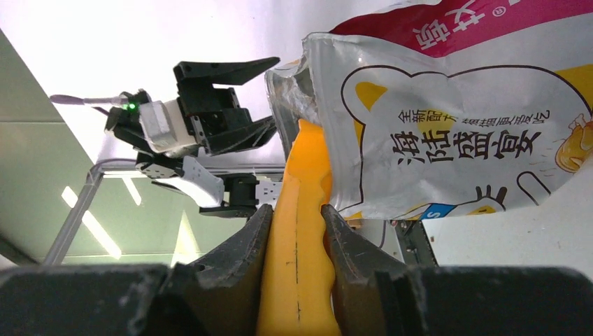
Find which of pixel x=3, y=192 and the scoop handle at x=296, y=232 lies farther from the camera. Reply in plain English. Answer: Depth comparison of pixel x=3, y=192 and the scoop handle at x=296, y=232: the farther is pixel x=3, y=192.
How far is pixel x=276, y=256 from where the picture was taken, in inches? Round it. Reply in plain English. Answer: Pixel x=276, y=256 has a depth from the camera of 4 inches.
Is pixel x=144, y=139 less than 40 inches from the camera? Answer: yes
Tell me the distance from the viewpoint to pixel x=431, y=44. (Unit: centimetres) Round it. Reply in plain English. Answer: The z-distance from the camera to pixel x=431, y=44 is 22 centimetres.
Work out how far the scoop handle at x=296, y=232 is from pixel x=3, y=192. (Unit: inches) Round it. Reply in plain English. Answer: distance from the scoop handle at x=296, y=232 to pixel x=3, y=192 is roughly 75 inches
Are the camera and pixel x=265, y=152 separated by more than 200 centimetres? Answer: no
